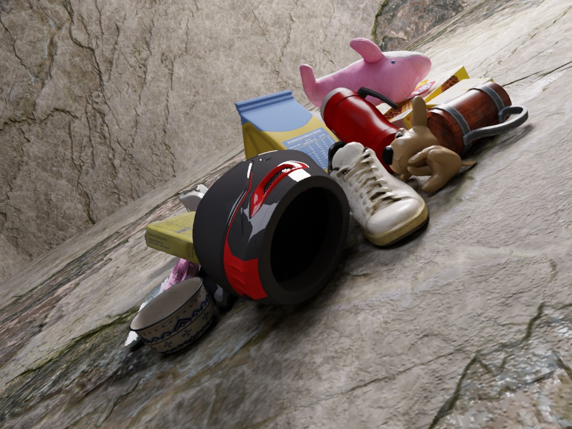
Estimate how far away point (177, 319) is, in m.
0.716
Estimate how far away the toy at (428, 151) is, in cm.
76.1
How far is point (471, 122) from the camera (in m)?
0.758
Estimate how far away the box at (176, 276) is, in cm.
91.0
